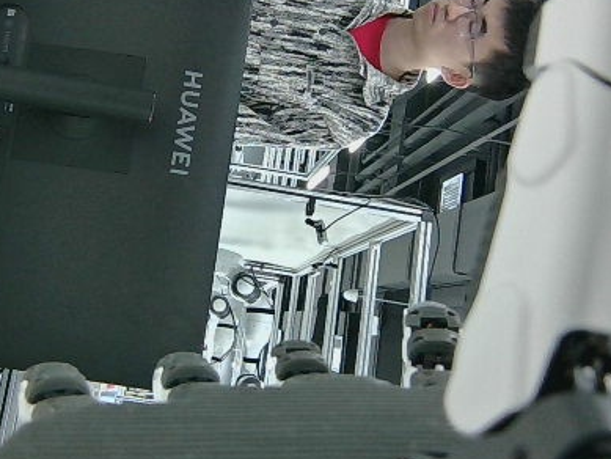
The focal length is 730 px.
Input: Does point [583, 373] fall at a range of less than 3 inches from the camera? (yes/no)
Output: No
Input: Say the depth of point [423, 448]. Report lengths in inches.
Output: Somewhere near 4.7 inches.
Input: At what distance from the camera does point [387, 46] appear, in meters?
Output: Around 1.501 meters.
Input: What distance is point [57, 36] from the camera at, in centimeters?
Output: It's about 71.3 centimeters away.
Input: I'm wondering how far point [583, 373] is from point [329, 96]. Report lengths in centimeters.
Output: Straight line: 143.6 centimeters.
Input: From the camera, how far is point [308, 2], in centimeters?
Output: Approximately 148.0 centimeters.
